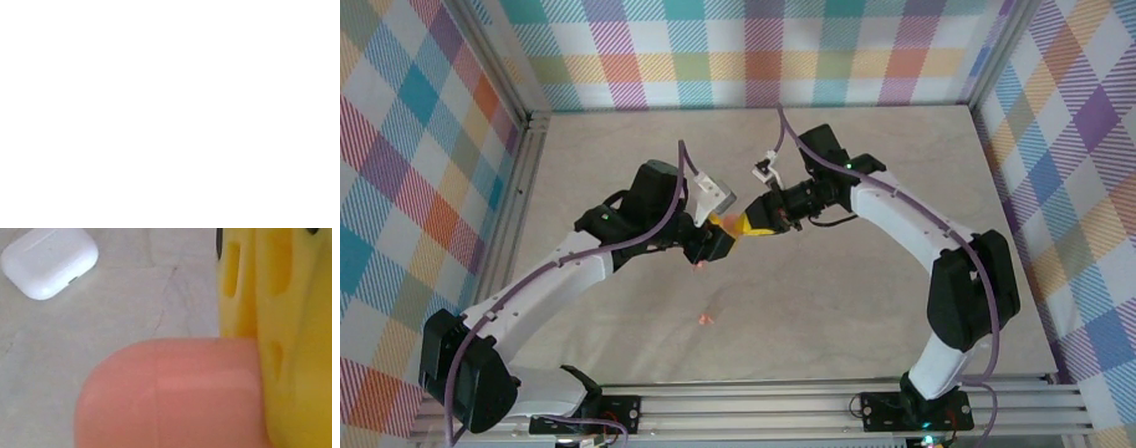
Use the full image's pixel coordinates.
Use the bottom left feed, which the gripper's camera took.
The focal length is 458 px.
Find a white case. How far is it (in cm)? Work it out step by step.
Pixel: (49, 255)
Endpoints: (14, 283), (84, 230)
Size in the image = √((84 − 14)² + (283 − 230)²) = 88 px
Real size ≈ 5.8 cm
Distance = focal length × real size ÷ size in the image = 458 × 5.8 ÷ 88 = 30.2 cm
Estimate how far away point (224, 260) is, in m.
0.10
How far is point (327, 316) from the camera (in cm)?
6.0
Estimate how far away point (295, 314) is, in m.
0.06
